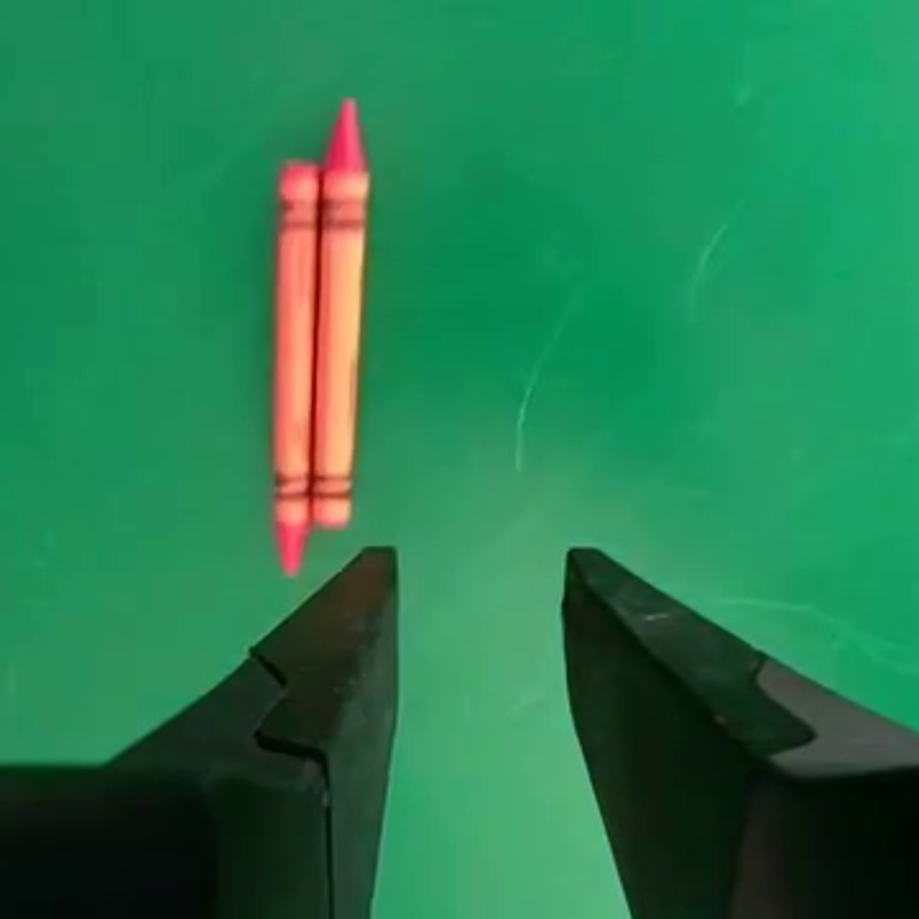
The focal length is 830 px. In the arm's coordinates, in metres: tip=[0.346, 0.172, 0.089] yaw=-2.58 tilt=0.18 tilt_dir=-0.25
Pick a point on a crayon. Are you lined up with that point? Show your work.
Crayon: at (348, 182)
Going straight down, the gripper lands at: (512, 451)
Gap right in the picture ≈ -0.035 m
Gap up in the picture ≈ 0.059 m
Picture right, in the arm's axes = (cos(yaw), sin(yaw)) = (cos(-2.58), sin(-2.58)) = (-0.846, -0.533)
Picture up, in the arm's axes = (-sin(yaw), cos(yaw)) = (0.533, -0.846)
Move = gap right × picture right + gap up × picture up = -0.035 × (-0.846, -0.533) + 0.059 × (0.533, -0.846) = (0.061, -0.031) m
Goal = tip + move = (0.346, 0.172) + (0.061, -0.031) = (0.407, 0.141) m
Distance to move = √(0.061² + (-0.031)²) = 0.068 m
Lined up (within 0.02 m)? 0.068 ≥ 0.02, so no
